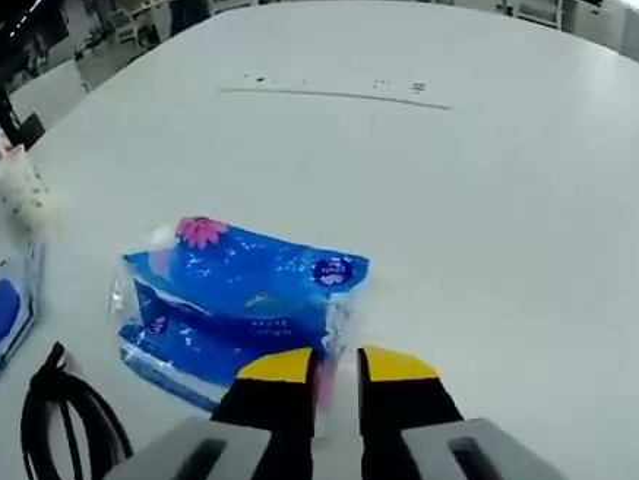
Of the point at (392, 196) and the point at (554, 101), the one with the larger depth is the point at (554, 101).
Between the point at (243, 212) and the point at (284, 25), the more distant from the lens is the point at (284, 25).
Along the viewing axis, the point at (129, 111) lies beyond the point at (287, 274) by 22.1 centimetres.
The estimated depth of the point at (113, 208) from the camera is 24.8 centimetres.
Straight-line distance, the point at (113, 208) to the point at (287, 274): 20.5 centimetres.
